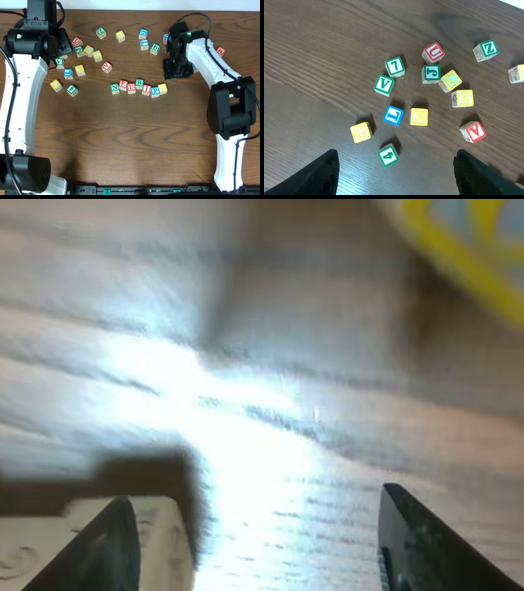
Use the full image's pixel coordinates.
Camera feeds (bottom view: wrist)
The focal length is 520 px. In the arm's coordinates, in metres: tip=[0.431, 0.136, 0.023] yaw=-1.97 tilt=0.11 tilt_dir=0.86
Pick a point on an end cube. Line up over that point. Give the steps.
End cube: pixel (173, 539)
Going straight down, the gripper lands at: (258, 438)
Gap right in the image ≈ -0.021 m
Gap up in the image ≈ -0.027 m
Image right, in the arm's axes = (cos(yaw), sin(yaw)) = (cos(-1.97), sin(-1.97)) = (-0.389, -0.921)
Image up, in the arm's axes = (-sin(yaw), cos(yaw)) = (0.921, -0.389)
Move = gap right · image right + gap up · image up = -0.021 · (-0.389, -0.921) + (-0.027) · (0.921, -0.389) = (-0.017, 0.030) m
Goal = tip + move = (0.431, 0.136) + (-0.017, 0.030) = (0.414, 0.166) m
Distance to move = √((-0.017)² + 0.030²) = 0.034 m
Lined up before the move (within 0.02 m)? 0.034 ≥ 0.02, so no
